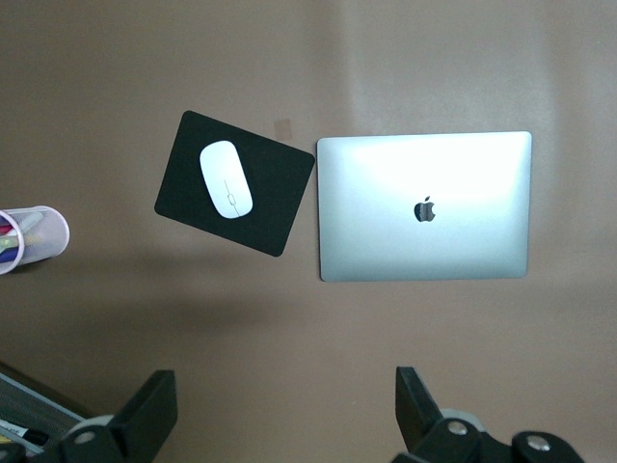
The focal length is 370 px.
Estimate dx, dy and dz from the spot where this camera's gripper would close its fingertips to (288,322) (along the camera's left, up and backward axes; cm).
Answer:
(2.5, -7.2, -41.3)

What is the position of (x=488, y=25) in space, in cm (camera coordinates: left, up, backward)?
(-24.3, 28.9, -50.9)

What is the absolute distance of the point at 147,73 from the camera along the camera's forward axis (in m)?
0.540

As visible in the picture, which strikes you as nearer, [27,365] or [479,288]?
[479,288]

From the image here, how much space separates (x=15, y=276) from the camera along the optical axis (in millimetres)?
590

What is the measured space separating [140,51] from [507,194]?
56.8 centimetres

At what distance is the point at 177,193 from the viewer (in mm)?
560

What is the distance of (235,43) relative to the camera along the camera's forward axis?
1.736 ft

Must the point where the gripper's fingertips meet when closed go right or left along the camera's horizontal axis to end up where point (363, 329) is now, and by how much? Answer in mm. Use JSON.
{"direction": "right", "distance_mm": 91}

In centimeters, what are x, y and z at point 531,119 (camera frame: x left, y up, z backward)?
(-31.0, 16.4, -52.2)

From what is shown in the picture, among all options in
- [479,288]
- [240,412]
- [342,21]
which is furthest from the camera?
[240,412]

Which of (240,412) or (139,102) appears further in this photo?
(240,412)

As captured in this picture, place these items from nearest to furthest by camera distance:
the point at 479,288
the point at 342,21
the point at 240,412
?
the point at 342,21 < the point at 479,288 < the point at 240,412

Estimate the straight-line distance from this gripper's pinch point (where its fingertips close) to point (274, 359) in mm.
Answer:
444

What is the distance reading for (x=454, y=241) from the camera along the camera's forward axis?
0.543 meters

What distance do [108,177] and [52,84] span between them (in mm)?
157

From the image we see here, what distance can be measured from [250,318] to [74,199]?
32.6 centimetres

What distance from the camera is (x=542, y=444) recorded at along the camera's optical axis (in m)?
0.094

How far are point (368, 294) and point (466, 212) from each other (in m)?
0.185

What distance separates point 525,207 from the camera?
53.2cm

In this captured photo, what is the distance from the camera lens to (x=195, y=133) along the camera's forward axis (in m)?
0.547

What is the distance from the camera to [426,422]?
113 millimetres

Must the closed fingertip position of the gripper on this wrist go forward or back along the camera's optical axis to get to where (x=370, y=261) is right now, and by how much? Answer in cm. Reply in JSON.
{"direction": "forward", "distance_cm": 38.9}

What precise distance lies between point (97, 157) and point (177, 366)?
34.6 centimetres

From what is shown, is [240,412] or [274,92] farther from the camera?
[240,412]

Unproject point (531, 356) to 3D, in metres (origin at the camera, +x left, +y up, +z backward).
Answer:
(-0.336, -0.184, -0.565)

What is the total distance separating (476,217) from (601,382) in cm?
32.3
